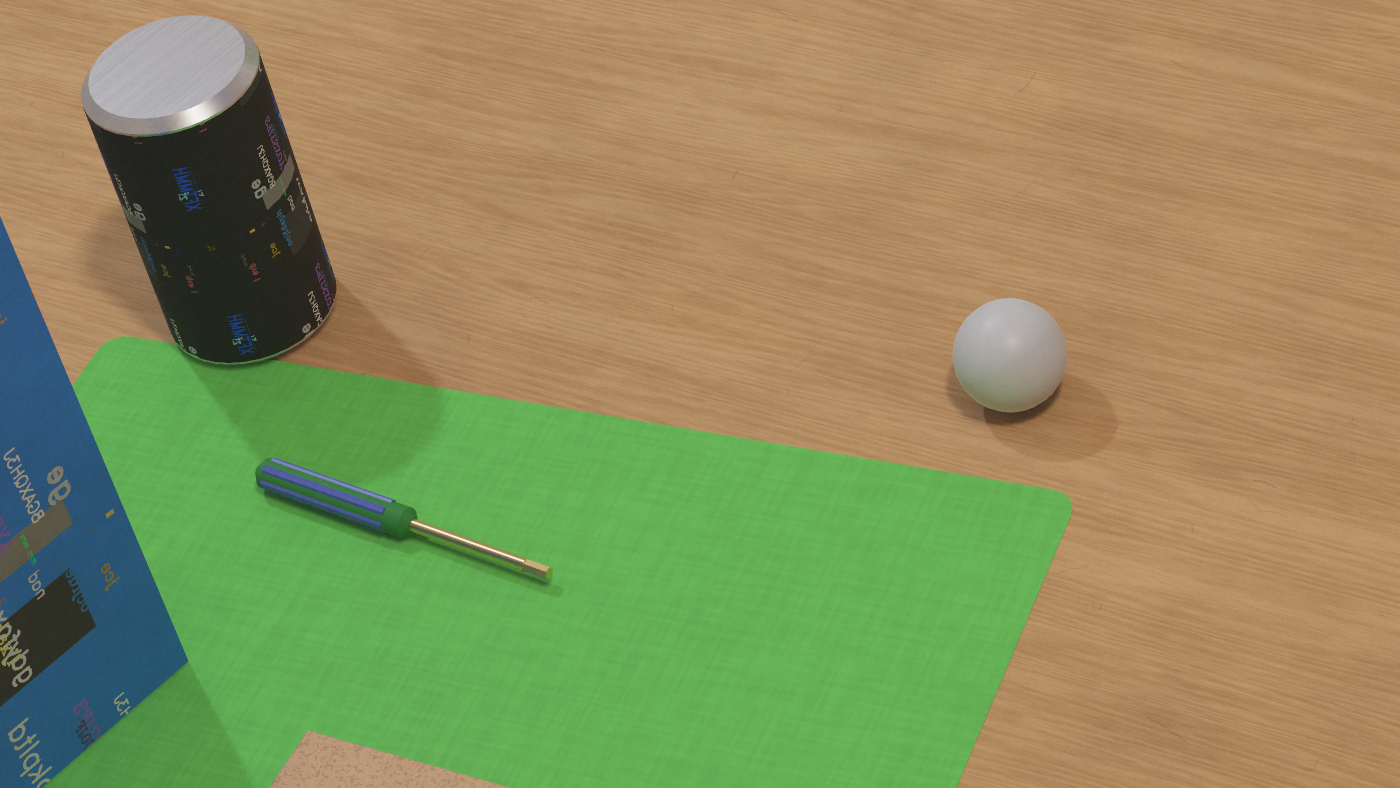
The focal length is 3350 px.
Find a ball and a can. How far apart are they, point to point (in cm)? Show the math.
Ball: at (1009, 355), depth ≈ 114.9 cm
Can: at (210, 188), depth ≈ 120.1 cm
Difference in the image plane ≈ 28.8 cm
Depth difference = 120.1 - 114.9 = 5.2 cm
Total distance = sqrt(difference in the image plane^2 + depth difference^2) = sqrt(28.8^2 + 5.2^2) = 29.3 cm
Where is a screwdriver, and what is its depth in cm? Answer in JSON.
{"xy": [373, 511], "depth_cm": 118.0}
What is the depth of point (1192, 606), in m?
1.099
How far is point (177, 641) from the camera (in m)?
1.150
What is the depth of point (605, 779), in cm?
108.9
